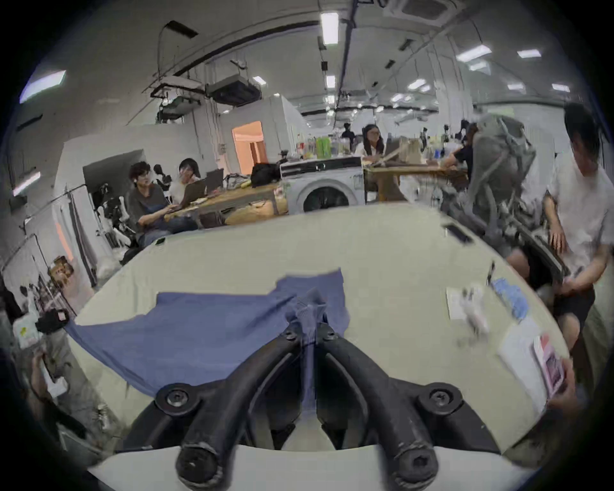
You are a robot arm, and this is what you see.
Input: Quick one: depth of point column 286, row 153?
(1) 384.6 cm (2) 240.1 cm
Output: (2)
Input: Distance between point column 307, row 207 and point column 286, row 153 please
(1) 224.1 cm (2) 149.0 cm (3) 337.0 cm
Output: (2)
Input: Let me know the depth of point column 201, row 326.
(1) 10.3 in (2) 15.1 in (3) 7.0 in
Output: (2)
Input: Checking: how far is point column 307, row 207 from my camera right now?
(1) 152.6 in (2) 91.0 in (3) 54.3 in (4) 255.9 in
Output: (3)
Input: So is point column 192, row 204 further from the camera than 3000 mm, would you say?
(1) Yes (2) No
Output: (2)
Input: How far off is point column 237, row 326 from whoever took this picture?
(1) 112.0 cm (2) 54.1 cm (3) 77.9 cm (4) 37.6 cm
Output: (4)
